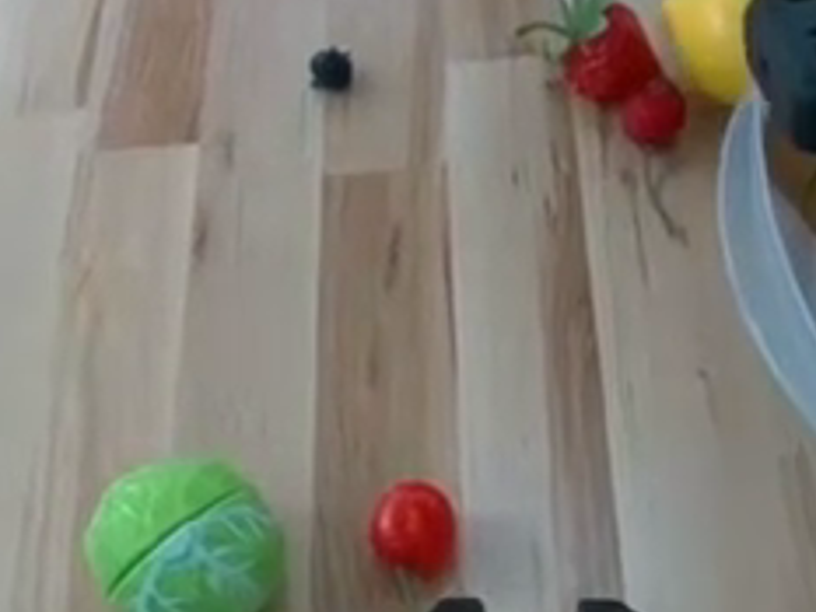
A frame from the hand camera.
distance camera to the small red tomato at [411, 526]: 12.3in.
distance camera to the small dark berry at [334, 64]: 15.6in.
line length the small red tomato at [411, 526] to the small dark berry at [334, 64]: 7.1in.
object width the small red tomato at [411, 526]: 1.0in.
